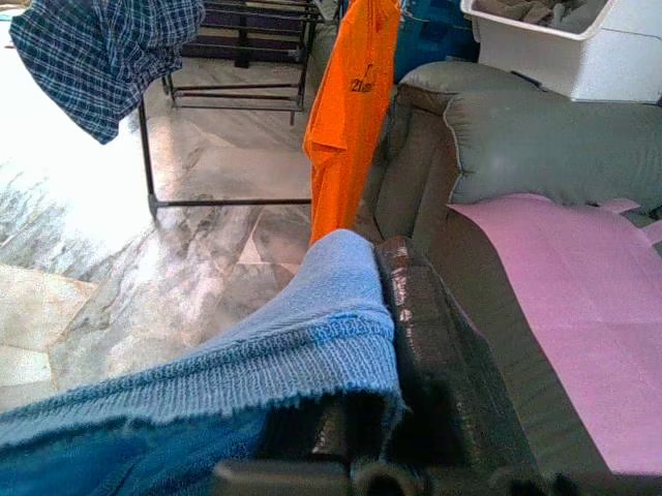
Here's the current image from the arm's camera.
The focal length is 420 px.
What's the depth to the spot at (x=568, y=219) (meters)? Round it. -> ~0.75 meters
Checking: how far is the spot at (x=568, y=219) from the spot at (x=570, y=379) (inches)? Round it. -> ~13 inches
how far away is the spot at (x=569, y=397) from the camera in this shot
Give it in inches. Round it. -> ~20 inches
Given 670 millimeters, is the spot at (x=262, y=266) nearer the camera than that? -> no
